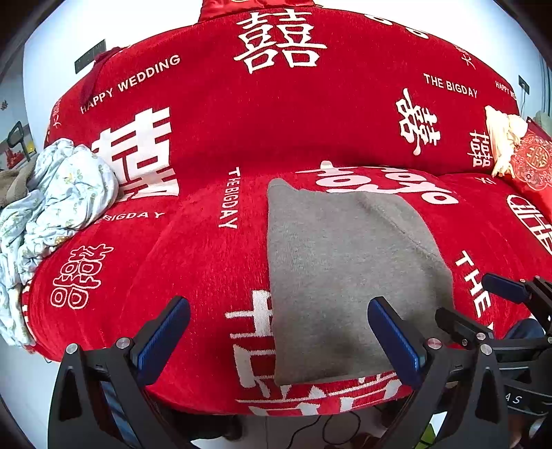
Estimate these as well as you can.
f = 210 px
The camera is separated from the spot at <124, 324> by 24 cm.
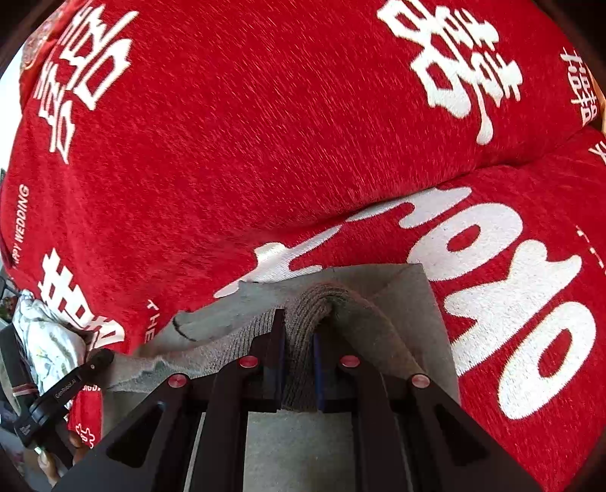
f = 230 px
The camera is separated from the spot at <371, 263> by 21 cm.
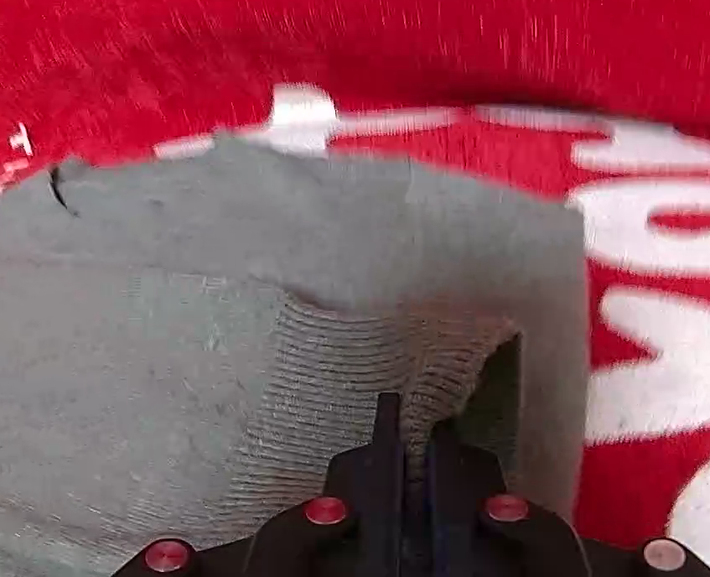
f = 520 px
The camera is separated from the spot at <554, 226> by 19 cm.
